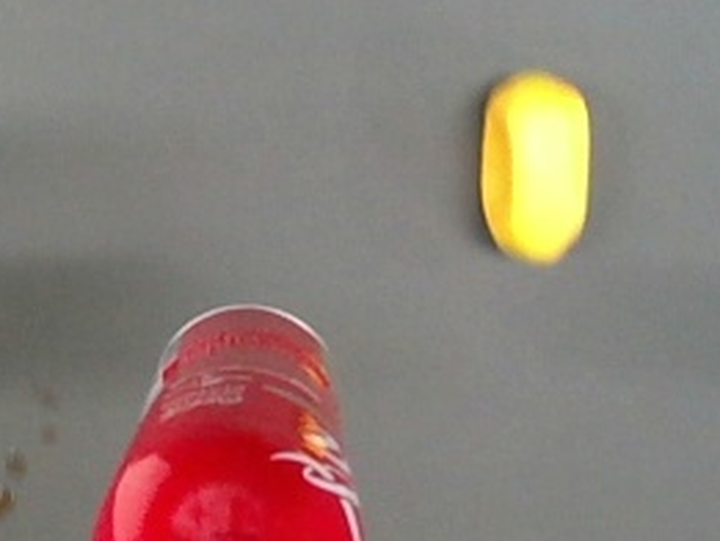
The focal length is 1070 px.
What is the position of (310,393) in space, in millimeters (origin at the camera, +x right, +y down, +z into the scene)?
(-11, 27, 228)

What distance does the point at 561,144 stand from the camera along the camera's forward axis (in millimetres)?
461

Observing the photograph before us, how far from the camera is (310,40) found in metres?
0.485

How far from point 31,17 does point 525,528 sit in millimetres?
360

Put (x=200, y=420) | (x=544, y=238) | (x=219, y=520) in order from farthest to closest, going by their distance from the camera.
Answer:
(x=544, y=238), (x=200, y=420), (x=219, y=520)

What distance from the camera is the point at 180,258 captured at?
1.690 feet

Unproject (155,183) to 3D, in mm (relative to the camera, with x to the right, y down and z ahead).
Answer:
(-97, -41, 503)

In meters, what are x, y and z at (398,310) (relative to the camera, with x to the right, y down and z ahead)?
(0.018, 0.020, 0.530)

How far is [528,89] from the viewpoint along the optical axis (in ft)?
1.529

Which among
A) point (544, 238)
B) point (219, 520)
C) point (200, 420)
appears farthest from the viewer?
point (544, 238)

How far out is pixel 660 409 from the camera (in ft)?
1.814

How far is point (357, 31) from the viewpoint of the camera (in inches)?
19.06

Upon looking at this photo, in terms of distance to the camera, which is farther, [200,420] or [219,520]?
[200,420]

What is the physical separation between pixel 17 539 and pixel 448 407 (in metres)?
0.246

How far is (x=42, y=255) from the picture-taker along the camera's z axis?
0.512 metres

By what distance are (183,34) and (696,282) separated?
0.272 m

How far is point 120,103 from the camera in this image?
0.489m

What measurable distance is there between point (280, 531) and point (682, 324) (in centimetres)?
40.7

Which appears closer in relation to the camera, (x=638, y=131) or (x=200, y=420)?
(x=200, y=420)

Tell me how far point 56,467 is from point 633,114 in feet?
1.110

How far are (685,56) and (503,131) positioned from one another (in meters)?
0.094

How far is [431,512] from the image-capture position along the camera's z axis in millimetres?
568
